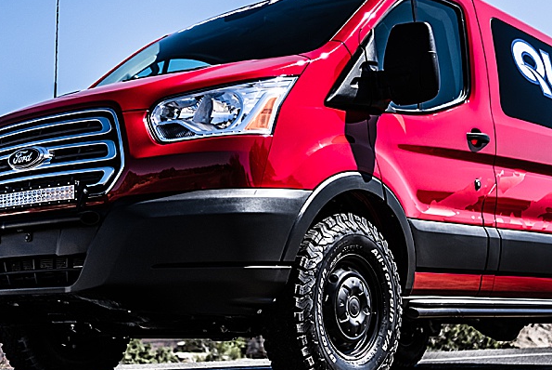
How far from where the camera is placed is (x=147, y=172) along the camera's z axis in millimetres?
3805

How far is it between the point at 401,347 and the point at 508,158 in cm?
221

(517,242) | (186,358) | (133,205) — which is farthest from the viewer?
(186,358)

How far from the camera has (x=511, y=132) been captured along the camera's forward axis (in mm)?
5365

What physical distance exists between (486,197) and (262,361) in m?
4.26

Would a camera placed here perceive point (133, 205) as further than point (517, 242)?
No

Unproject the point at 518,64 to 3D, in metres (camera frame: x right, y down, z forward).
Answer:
(1.55, -0.77, 5.72)

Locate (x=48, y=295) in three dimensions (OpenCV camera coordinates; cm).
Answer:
(-98, 47, 391)

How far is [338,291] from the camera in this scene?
161 inches

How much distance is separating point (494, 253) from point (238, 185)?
6.47 ft

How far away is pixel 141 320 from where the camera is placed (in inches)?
154

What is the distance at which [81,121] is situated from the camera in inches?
159

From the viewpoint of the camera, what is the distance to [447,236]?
4755 millimetres

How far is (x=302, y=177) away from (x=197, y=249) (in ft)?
1.87

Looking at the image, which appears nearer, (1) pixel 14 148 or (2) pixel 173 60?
(1) pixel 14 148

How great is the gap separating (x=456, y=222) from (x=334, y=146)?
1.12 m

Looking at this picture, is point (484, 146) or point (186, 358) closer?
point (484, 146)

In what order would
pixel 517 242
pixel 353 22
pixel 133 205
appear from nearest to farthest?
pixel 133 205 < pixel 353 22 < pixel 517 242

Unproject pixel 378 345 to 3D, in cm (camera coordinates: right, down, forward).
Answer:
(48, 75, 423)

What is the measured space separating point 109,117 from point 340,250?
1.19 meters

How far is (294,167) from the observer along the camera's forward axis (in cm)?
390

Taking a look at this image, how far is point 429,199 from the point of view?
15.3 ft

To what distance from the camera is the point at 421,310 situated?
4602 mm
